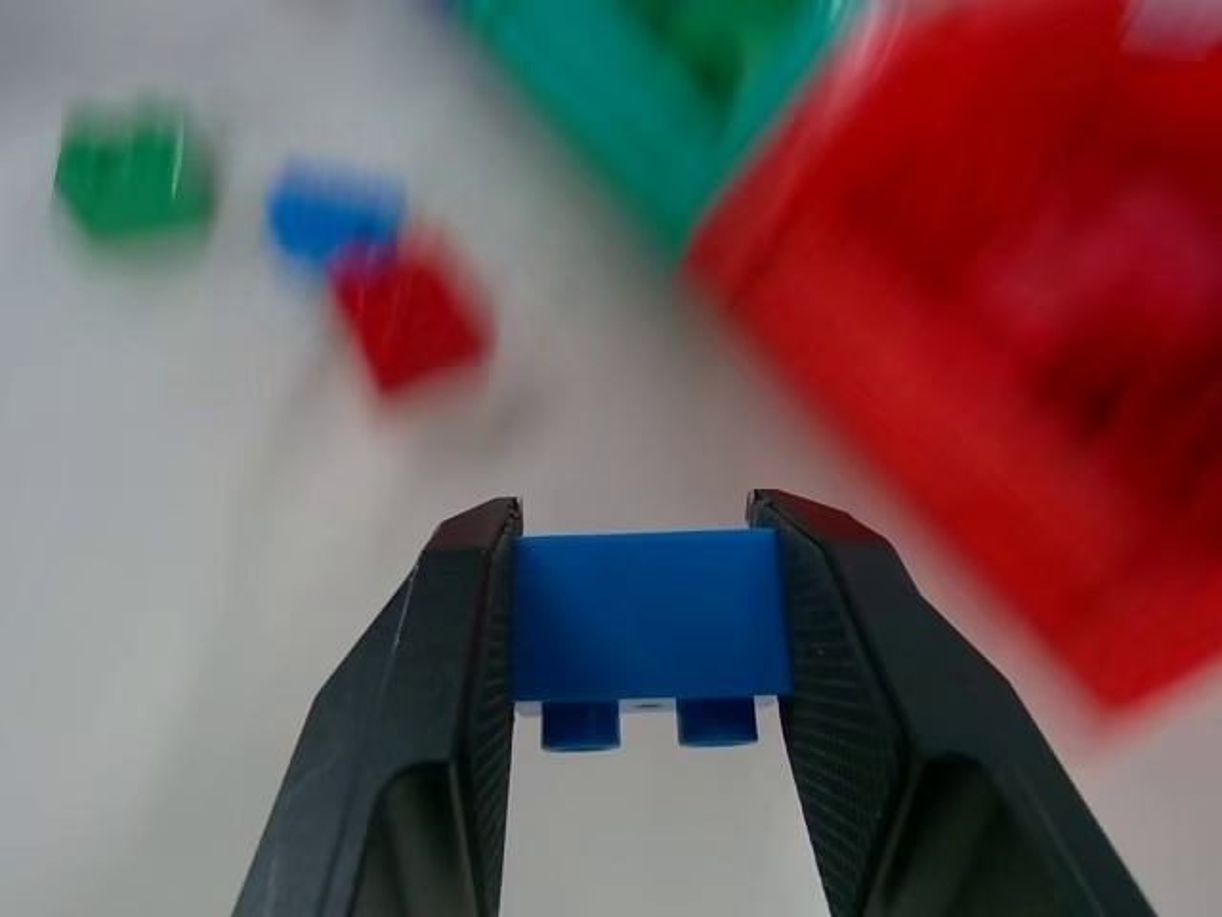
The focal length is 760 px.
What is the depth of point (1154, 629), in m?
0.11
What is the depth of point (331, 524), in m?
0.17
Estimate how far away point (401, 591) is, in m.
0.07
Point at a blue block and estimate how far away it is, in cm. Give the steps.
Location: (648, 610)
Endpoints: (646, 534), (652, 705)
Size in the image = sqrt((652 - 646)**2 + (705 - 534)**2) = 171 px
True size ~ 1.9 cm
Depth = focal length * true size / size in the image = 760 * 1.9 / 171 = 8.4 cm
